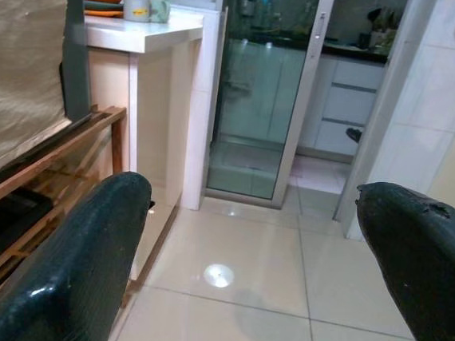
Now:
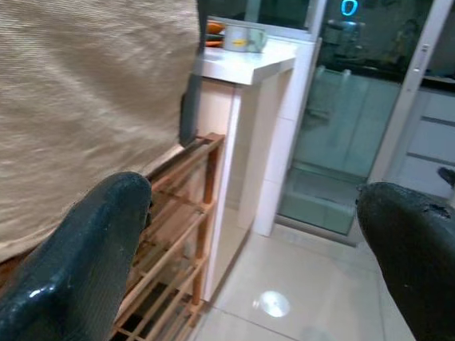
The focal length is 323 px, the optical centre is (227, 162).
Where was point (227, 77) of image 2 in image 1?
[118, 46]
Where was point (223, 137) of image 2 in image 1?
[124, 110]
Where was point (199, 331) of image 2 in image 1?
[131, 311]
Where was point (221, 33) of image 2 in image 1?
[121, 2]
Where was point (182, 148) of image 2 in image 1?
[71, 123]
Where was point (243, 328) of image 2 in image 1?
[174, 301]
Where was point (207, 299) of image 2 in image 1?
[135, 277]
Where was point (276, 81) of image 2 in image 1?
[187, 52]
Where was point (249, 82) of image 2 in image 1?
[142, 50]
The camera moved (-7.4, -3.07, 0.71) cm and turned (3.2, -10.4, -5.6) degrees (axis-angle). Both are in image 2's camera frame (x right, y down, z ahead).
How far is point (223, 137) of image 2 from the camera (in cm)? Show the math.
In image 1: (124, 110)
Lens distortion: small
Without the rotation = (124, 110) rotated by (-3.2, 10.4, 5.6) degrees = (191, 123)
Parallax in x = 191 - 223 = -32 px
Pixels from centre = 191 - 227 = -36 px
Depth = (focal length × move right - pixels from centre × move ahead) / parallax = (323 × (-7.4) - (-36) × 0.71) / (-32) = (-2390.2 - (-25.56)) / (-32) = -2364.64 / (-32) = 73.9 cm
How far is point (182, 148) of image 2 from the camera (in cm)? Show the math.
In image 1: (71, 123)
Lens distortion: small
Without the rotation = (71, 123) rotated by (-3.2, 10.4, 5.6) degrees = (142, 132)
Parallax in x = 142 - 182 = -40 px
Pixels from centre = 142 - 227 = -85 px
Depth = (focal length × move right - pixels from centre × move ahead) / parallax = (323 × (-7.4) - (-85) × 0.71) / (-40) = (-2390.2 - (-60.35)) / (-40) = -2329.85 / (-40) = 58.2 cm
